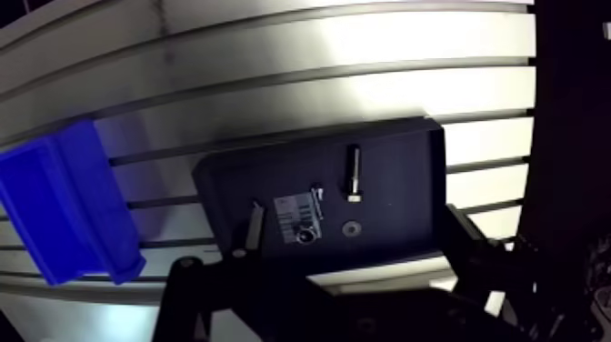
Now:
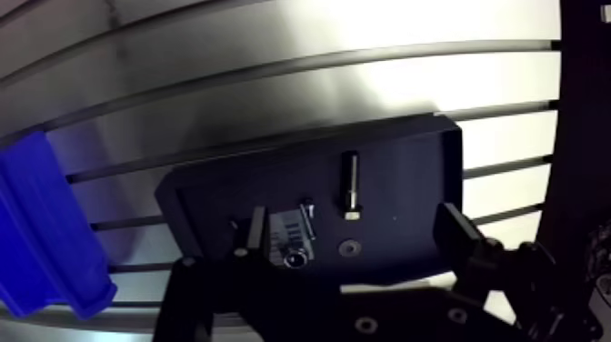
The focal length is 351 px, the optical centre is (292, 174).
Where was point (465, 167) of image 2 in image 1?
[449, 163]
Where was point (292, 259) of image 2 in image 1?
[303, 236]
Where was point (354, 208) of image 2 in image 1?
[355, 193]
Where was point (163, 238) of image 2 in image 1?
[193, 217]
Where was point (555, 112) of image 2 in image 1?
[531, 118]
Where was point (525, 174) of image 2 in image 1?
[504, 171]
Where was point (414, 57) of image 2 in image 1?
[407, 70]
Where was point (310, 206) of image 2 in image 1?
[319, 190]
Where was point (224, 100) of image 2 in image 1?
[252, 100]
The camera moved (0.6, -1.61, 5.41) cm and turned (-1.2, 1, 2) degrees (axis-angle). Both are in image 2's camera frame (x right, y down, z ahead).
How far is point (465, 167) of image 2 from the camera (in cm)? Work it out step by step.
Match in image 1: (449, 163)
Lens distortion: too large to triangulate
Estimated depth ≈ 25.1 cm
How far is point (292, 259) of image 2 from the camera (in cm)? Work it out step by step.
Match in image 1: (303, 236)
Lens distortion: small
Without the rotation = (303, 236) rotated by (1.2, -1, -2) degrees = (299, 228)
Shift in y = 228 − 259 = -31 px
Pixels from centre = 228 − 174 = 54 px
Depth = (focal length × move down − pixels from centre × move ahead) ÷ shift = (351 × (-1.61) − 54 × 5.41) ÷ (-31) = (-565.11 − 292.14) ÷ (-31) = -857.25 ÷ (-31) = 27.7 cm
